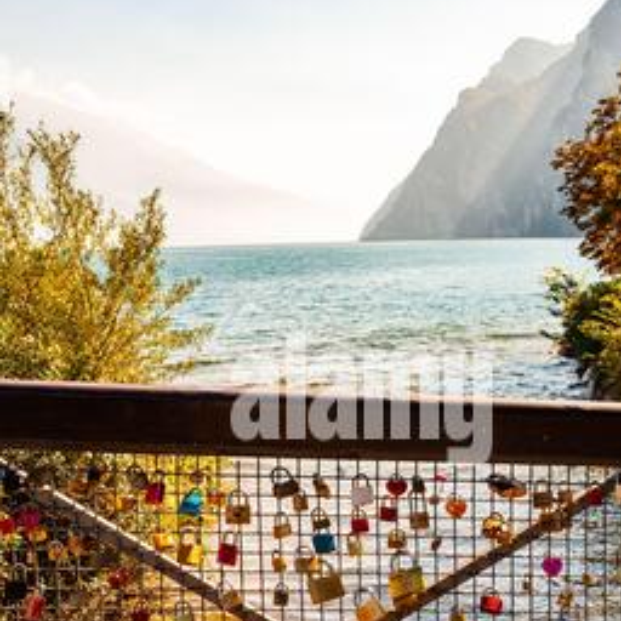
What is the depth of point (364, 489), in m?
3.076
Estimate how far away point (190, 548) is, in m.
3.199
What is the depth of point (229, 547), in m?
3.074
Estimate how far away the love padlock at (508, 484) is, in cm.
309.4
